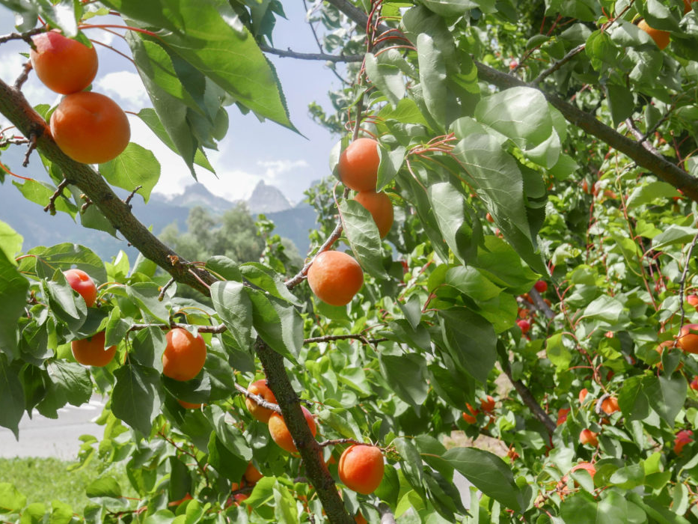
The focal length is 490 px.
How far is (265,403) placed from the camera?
731 mm

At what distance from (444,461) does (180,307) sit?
17.4 inches

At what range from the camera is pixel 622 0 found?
0.85 meters

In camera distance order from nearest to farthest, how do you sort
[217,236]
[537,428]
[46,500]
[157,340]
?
1. [157,340]
2. [537,428]
3. [46,500]
4. [217,236]

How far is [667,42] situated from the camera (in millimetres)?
938

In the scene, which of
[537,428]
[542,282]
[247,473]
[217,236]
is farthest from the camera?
[217,236]

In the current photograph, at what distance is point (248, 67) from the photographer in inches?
13.0

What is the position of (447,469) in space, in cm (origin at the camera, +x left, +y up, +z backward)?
(-12, -26, -61)

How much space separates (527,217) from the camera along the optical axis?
449 millimetres

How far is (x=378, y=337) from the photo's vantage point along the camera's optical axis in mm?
655

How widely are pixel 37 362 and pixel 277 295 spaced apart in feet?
0.98

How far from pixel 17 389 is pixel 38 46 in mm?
398

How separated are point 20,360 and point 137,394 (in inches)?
6.2

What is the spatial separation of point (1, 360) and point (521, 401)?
1738mm

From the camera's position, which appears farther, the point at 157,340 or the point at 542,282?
the point at 542,282

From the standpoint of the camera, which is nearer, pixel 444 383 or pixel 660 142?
pixel 444 383

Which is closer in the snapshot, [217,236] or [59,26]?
[59,26]

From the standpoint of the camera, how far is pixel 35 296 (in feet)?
2.32

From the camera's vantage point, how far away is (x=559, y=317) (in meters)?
1.42

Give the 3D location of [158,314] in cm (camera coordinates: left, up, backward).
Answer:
(22, -6, -56)

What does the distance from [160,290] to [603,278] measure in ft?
4.69

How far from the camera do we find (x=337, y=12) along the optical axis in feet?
5.67

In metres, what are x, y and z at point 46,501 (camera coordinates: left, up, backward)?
(2.19, -1.73, -3.57)
